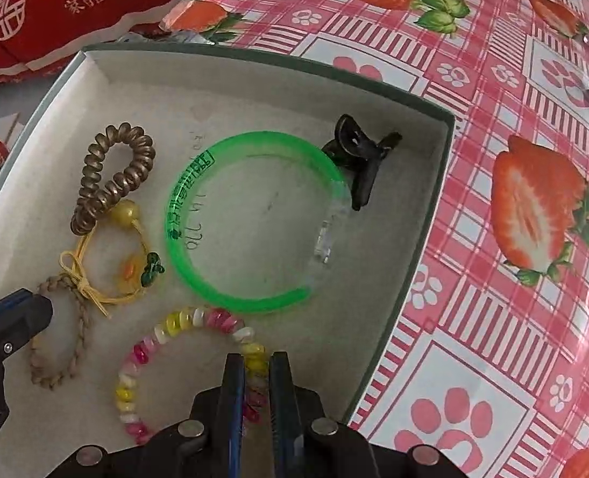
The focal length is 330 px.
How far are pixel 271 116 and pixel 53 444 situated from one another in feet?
0.68

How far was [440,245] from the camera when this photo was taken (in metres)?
0.14

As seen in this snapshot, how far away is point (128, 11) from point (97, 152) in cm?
92.1

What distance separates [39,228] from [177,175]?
96mm

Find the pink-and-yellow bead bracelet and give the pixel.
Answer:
(155,339)

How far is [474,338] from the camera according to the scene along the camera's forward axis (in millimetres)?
123

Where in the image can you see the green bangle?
(182, 215)

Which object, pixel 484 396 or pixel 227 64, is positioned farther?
pixel 227 64

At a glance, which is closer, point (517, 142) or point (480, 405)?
point (480, 405)

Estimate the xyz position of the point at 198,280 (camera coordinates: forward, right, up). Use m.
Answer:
(0.131, -0.039, -0.017)

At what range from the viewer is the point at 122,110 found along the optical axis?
0.551ft

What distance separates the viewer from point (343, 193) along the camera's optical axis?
0.13m

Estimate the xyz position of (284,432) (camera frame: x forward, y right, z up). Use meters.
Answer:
(0.072, -0.001, -0.048)

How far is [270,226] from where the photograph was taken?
13.8 centimetres

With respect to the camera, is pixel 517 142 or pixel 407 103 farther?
pixel 517 142

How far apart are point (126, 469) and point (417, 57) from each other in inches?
8.90

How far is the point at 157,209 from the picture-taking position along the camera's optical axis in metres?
0.14

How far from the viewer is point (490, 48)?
166 mm

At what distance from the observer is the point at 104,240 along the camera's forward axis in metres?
0.14
